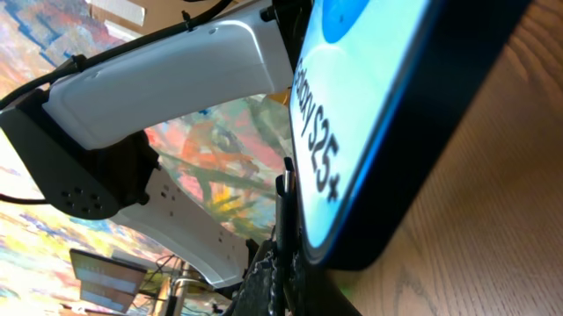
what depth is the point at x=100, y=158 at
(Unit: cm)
24.1 centimeters

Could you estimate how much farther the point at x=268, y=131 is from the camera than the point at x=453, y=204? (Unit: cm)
66.2 centimeters

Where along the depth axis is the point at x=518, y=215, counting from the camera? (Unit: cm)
25.7 centimeters

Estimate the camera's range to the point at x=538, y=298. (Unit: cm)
22.6 centimeters

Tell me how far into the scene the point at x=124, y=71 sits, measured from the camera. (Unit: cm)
19.2 centimeters

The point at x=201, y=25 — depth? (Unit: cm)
18.8 centimeters

